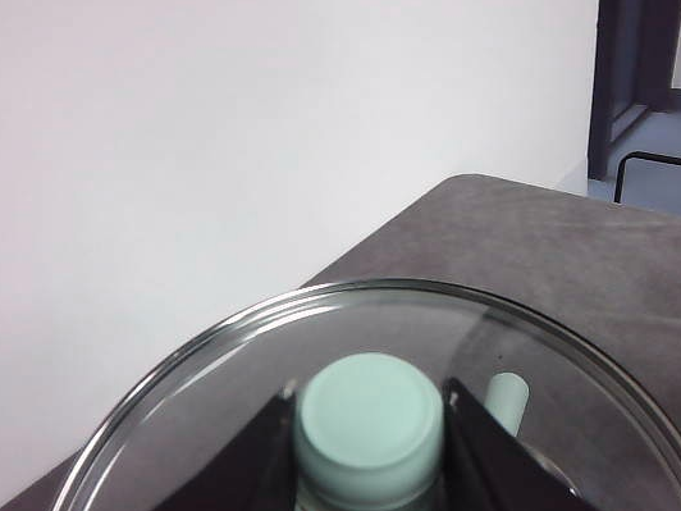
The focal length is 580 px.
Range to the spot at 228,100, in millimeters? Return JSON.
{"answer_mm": 630}

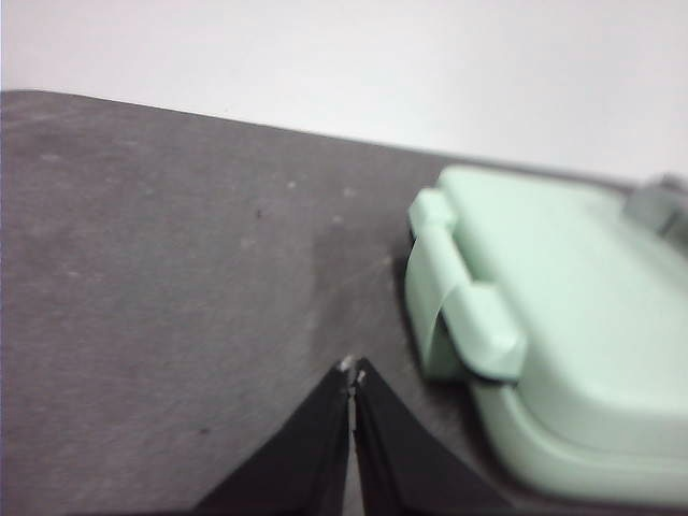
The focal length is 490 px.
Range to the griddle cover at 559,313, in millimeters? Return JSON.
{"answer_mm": 240}

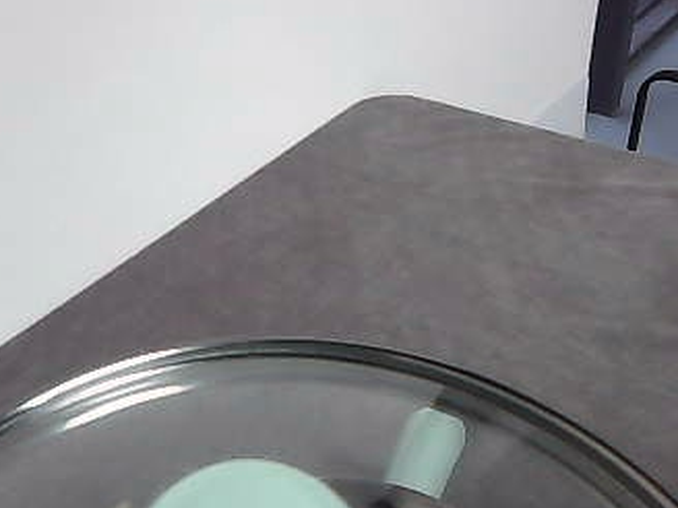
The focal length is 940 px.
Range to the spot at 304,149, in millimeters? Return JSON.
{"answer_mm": 955}

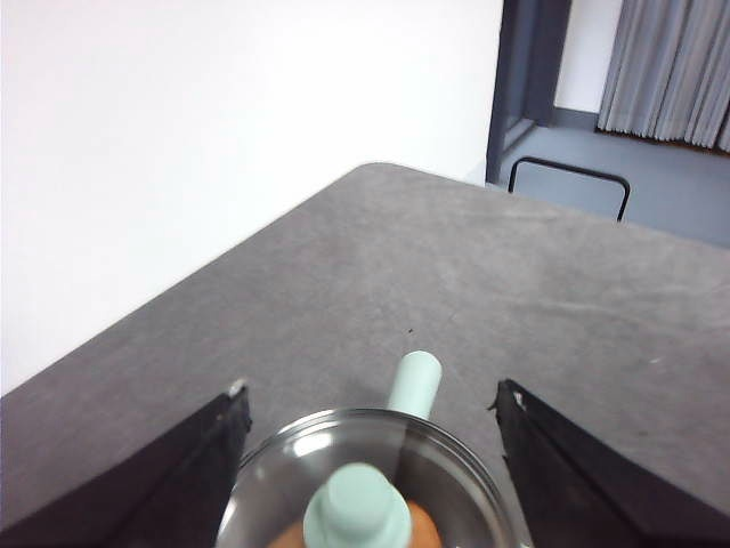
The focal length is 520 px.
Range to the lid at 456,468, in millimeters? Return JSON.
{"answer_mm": 279}

